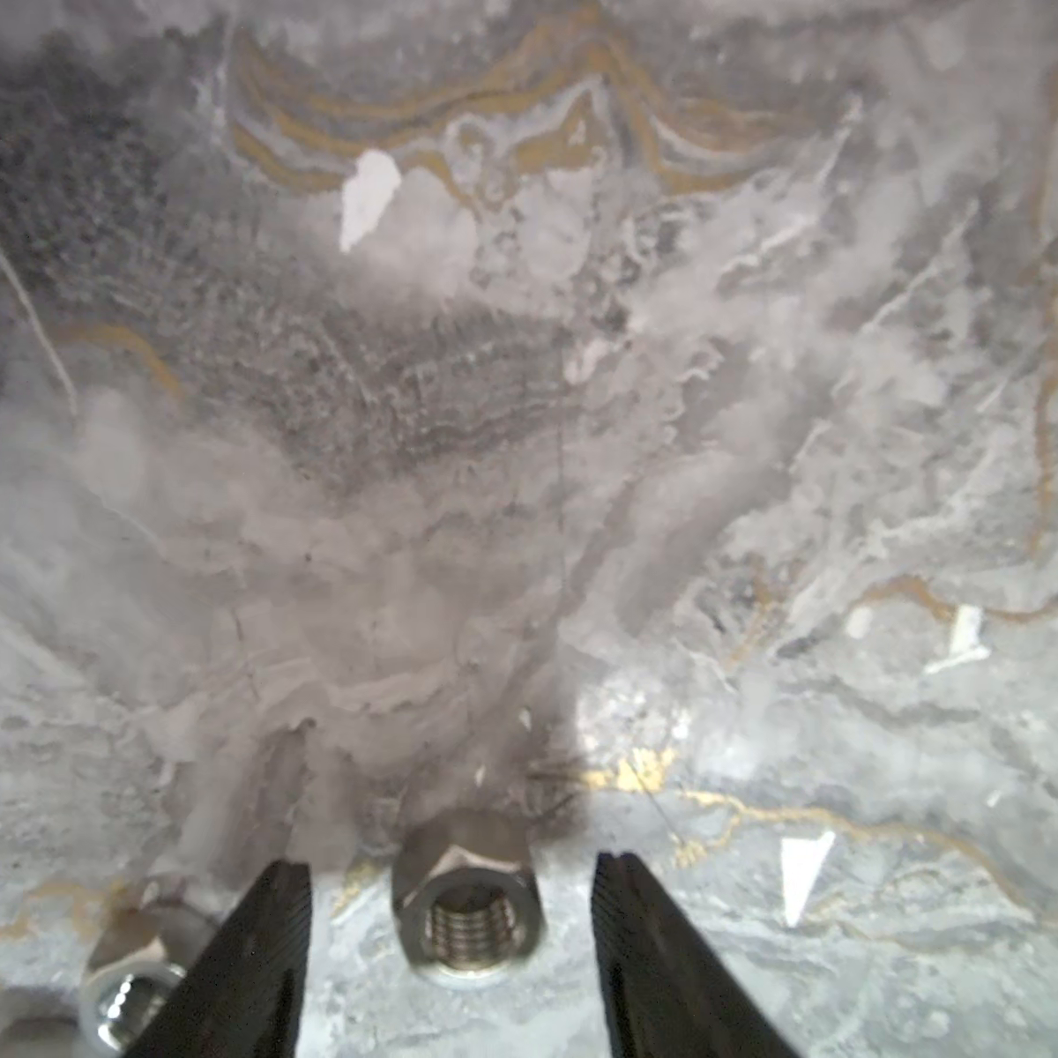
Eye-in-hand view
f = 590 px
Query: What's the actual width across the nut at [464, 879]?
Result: ~24 millimeters
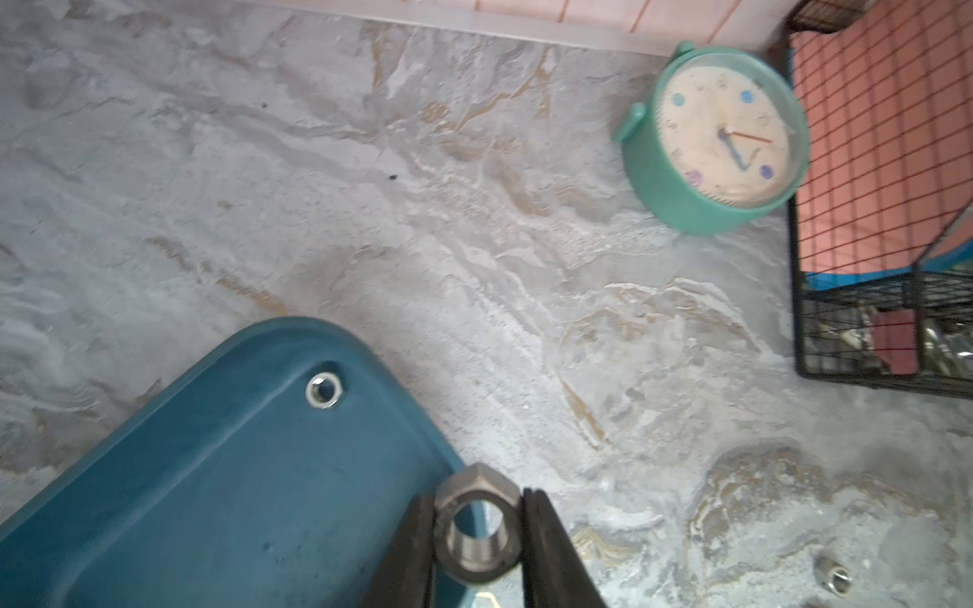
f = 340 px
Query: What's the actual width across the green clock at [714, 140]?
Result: ~119 millimeters
